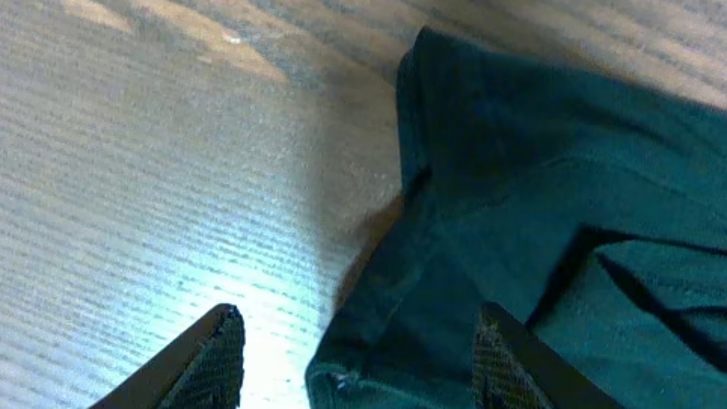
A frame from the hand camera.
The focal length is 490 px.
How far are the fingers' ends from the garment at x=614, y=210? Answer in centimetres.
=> approx. 12.5cm
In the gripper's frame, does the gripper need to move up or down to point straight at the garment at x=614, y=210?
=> down
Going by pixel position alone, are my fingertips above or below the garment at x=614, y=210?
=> below
